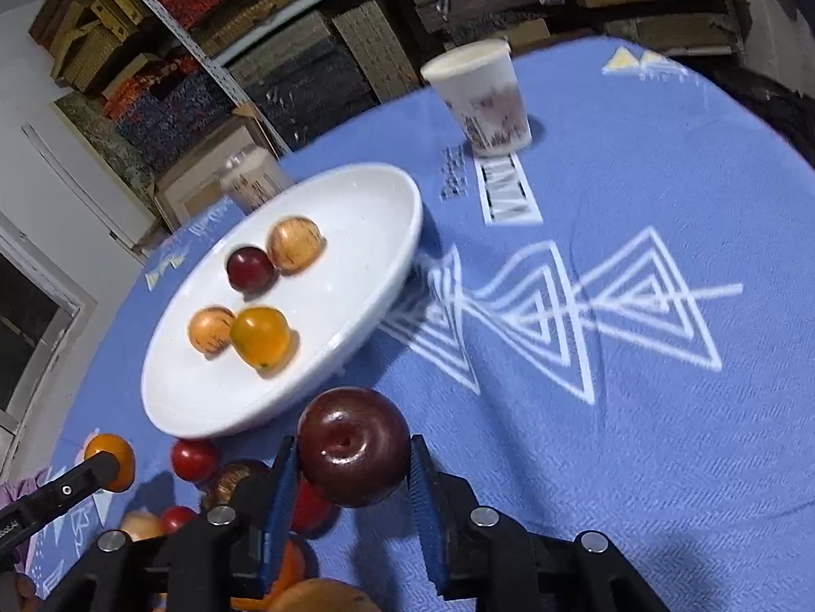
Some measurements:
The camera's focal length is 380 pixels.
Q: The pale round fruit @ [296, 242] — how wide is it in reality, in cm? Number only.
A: 4.4
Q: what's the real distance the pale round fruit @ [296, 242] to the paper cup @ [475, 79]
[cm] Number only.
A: 18.0
